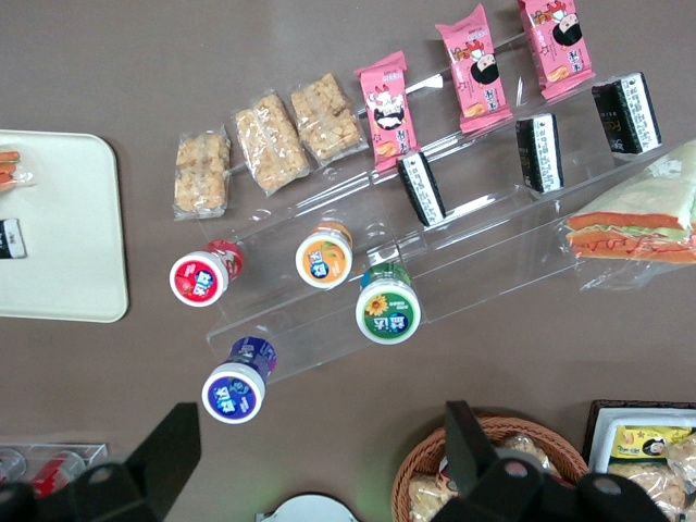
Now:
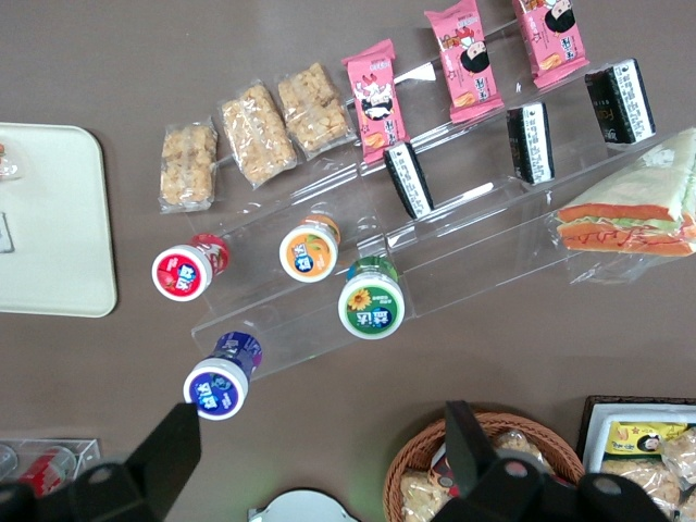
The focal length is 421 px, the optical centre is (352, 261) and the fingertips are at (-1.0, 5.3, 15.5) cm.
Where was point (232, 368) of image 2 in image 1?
[249, 372]
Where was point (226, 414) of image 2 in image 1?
[244, 418]
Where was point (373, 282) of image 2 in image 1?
[390, 288]
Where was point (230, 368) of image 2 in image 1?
[247, 372]
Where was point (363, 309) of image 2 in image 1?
[380, 314]
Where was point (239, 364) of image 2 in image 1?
[256, 369]
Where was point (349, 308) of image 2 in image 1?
[367, 313]
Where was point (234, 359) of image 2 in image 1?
[251, 363]
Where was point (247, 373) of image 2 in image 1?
[263, 377]
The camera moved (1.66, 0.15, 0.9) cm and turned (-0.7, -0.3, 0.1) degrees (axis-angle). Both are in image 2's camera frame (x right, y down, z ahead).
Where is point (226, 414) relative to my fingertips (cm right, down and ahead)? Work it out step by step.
In image 1: (244, 418)
Lens distortion: small
Without the rotation = (244, 418) rotated by (0.7, 0.3, -0.1) degrees = (247, 412)
Parallax in x = 247 - 226 = 21 px
Pixels from centre = 247 - 352 = -105 px
Depth = (focal length * move right - pixels from centre * move ahead) / parallax = (421 * 1.66 - (-105) * 0.9) / 21 = (698.86 - (-94.5)) / 21 = 793.36 / 21 = 37.8 cm
Right of the camera ~ -11.4 cm
Down from the camera ~ 13.9 cm
Offset = (right, down, depth) - fingertips = (-11.4, 13.9, 37.8) - (-1.0, 5.3, 15.5) = (-10.4, 8.6, 22.3) cm
If I closed now, would that point be between the fingertips? no
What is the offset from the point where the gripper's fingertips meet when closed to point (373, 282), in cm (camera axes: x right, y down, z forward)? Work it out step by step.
In image 1: (390, 288)
Lens distortion: small
Without the rotation = (390, 288) rotated by (0.7, 0.3, -0.1) degrees = (392, 283)
Parallax in x = 392 - 373 = 19 px
Pixels from centre = 392 - 352 = 40 px
Depth = (focal length * move right - pixels from centre * move ahead) / parallax = (421 * 1.66 - 40 * 0.9) / 19 = (698.86 - 36) / 19 = 662.86 / 19 = 34.9 cm
Right of the camera = (x - centre x) * depth / focal length = (373 - 352) * 34.9 / 421 = 1.7 cm
Down from the camera = (y - centre y) * depth / focal length = (282 - 261) * 34.9 / 421 = 1.7 cm
Offset = (right, down, depth) - fingertips = (1.7, 1.7, 34.9) - (-1.0, 5.3, 15.5) = (2.7, -3.6, 19.4) cm
If I closed now, would that point be between the fingertips? no
